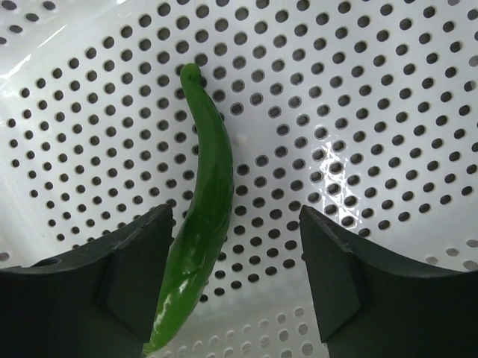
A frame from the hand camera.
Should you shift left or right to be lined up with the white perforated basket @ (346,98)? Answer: Right
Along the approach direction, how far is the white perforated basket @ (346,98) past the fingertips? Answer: Approximately 5.5 cm
